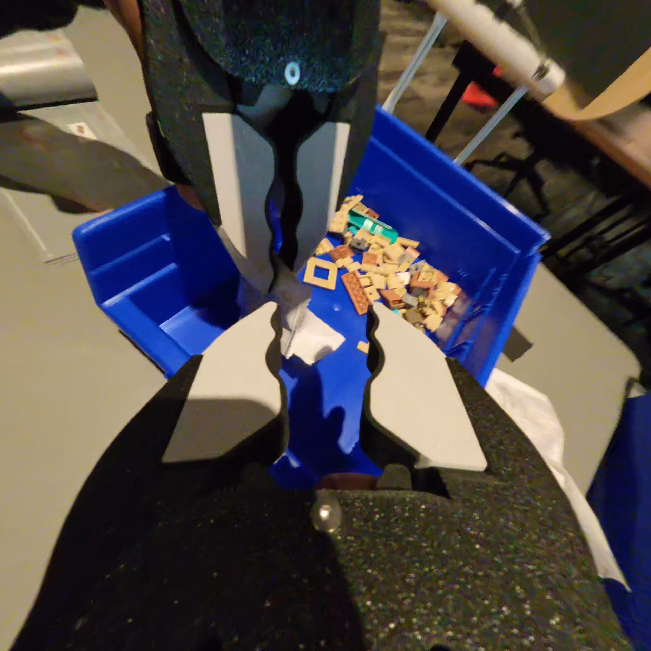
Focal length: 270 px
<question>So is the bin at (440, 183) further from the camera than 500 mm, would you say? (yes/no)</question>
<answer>no</answer>
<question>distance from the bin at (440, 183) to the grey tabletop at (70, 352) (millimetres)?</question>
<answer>350 mm</answer>
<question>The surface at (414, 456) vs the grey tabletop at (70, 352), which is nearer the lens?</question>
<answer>the surface at (414, 456)</answer>
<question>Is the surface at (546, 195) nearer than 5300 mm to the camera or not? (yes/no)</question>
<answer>yes</answer>
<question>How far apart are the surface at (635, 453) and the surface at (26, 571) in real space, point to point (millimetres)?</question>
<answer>495 mm</answer>
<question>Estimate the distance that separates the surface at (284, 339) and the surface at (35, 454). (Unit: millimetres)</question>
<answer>171 mm</answer>
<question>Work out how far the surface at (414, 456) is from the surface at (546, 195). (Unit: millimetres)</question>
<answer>2948 mm</answer>
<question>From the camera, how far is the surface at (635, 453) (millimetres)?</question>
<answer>277 mm</answer>
